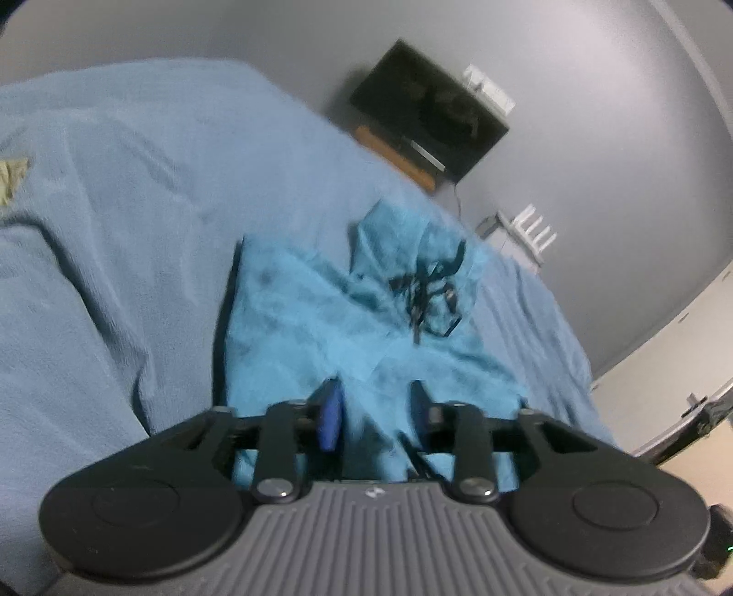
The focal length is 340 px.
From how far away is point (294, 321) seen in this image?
37.6 cm

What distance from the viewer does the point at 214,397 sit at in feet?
0.95

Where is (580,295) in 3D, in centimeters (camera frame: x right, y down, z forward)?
(147.9, -5.0, 208.8)

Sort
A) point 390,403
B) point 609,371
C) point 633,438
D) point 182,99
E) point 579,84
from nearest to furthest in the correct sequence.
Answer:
point 390,403, point 182,99, point 579,84, point 633,438, point 609,371

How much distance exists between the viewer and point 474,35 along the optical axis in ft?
4.68

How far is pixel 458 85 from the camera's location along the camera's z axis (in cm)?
144.2

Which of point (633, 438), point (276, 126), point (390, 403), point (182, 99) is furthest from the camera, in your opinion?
point (633, 438)

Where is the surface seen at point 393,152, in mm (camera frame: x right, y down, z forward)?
(116, -777, 1664)

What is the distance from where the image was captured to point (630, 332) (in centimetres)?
215.9

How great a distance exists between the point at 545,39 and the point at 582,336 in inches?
82.32

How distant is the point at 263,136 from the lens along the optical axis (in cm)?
64.7

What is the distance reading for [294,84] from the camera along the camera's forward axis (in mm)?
1720

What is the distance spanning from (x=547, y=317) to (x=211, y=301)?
1.01 metres

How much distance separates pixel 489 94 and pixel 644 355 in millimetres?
2348

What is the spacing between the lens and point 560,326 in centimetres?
101.6

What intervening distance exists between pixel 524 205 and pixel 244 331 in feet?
6.50

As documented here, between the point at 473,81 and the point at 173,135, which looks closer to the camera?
the point at 173,135

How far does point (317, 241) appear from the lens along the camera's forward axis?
542mm

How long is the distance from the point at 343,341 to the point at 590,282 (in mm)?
2243

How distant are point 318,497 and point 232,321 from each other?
300 millimetres

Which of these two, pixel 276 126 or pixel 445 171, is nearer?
pixel 276 126

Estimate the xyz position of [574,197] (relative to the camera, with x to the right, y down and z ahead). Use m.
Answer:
(1.266, -0.652, 1.786)

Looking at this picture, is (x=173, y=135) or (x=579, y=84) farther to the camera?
(x=579, y=84)
